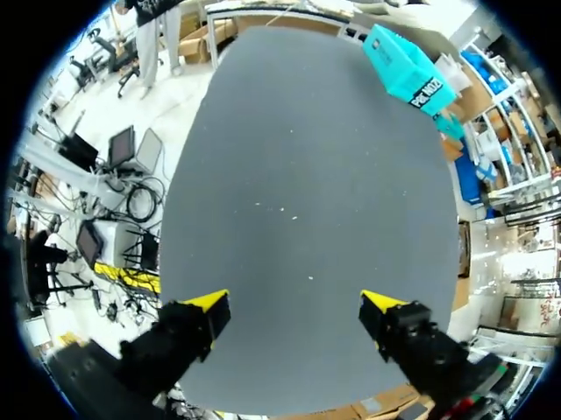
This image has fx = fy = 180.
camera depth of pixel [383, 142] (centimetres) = 34.5
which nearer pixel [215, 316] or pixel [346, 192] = pixel [215, 316]
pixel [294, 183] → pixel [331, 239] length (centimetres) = 10.8
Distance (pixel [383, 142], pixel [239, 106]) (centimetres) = 31.5
